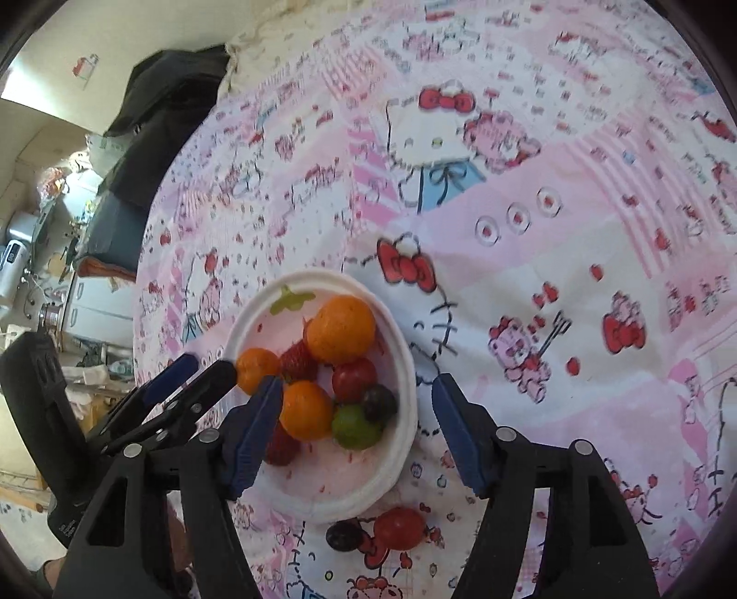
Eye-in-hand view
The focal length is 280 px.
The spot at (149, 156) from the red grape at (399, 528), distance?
About 34.3 inches.
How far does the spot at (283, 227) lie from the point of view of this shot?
It's 10.5 inches away.
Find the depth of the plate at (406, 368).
Somewhere near 6.2 inches.
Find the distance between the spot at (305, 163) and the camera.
I'd estimate 11.1 inches.
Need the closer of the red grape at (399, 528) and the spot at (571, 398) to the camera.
Should be the spot at (571, 398).
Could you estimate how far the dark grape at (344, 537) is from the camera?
6.2 inches.
